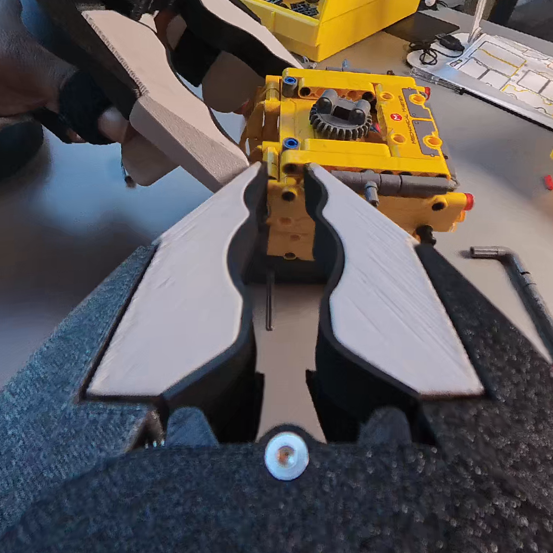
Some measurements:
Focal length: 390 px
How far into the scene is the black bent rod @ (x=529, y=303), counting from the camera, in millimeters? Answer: Around 243 mm
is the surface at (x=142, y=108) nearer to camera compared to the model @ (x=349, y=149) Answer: Yes
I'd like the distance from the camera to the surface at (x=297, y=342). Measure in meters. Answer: Around 0.224 m
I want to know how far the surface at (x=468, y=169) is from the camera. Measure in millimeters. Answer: Around 317 mm
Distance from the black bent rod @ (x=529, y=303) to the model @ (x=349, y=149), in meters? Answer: Around 0.168 m
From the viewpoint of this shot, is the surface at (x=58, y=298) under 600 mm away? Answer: Yes
